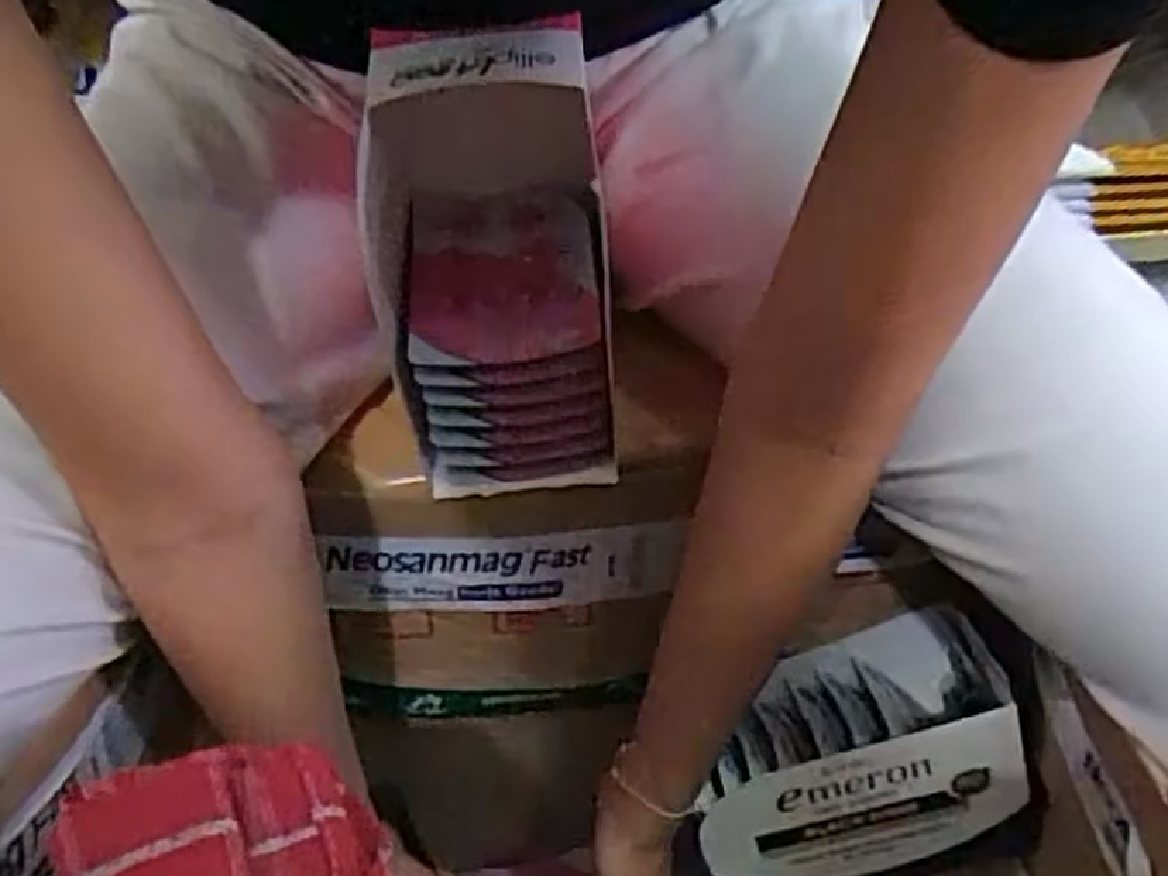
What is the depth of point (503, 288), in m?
0.425
